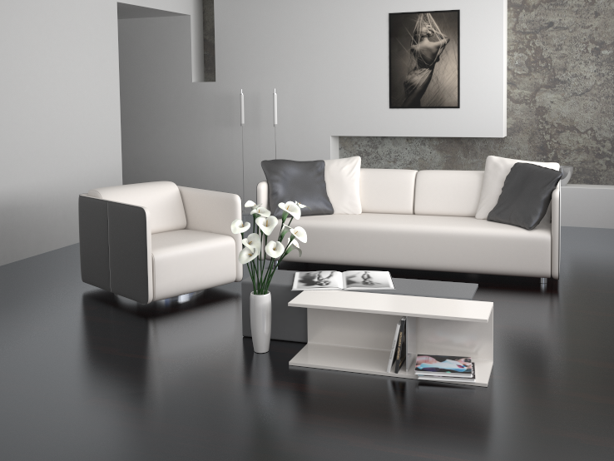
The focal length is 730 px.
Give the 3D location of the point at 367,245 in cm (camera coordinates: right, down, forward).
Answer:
(44, 10, 543)

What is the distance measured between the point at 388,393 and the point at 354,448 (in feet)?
1.77

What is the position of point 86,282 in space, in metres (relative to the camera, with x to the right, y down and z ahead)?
(-1.53, 0.35, 5.20)

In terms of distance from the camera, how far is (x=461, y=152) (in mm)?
7740

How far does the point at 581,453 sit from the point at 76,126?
207 inches

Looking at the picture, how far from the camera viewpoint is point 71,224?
6.72m

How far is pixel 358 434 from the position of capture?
119 inches

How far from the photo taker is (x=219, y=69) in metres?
8.31

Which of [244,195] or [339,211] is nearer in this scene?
[339,211]

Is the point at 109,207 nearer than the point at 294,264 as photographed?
Yes

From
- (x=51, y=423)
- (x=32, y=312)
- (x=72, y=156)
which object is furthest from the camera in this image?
(x=72, y=156)

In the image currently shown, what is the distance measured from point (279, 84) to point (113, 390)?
5.17 metres

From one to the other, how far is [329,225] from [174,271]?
1.31 m

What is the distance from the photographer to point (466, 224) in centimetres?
532

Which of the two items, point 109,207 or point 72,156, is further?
point 72,156

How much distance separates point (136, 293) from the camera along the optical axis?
15.5 ft

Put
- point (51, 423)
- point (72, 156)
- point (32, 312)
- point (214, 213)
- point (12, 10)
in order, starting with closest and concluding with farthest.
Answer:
1. point (51, 423)
2. point (32, 312)
3. point (214, 213)
4. point (12, 10)
5. point (72, 156)

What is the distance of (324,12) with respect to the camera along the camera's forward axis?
7.72 metres

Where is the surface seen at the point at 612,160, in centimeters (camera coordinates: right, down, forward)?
(305, -70, 720)

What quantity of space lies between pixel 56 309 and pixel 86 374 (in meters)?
1.21

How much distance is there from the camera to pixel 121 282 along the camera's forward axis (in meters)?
4.82

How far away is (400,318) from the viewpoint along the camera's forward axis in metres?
3.82

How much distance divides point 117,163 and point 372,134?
104 inches
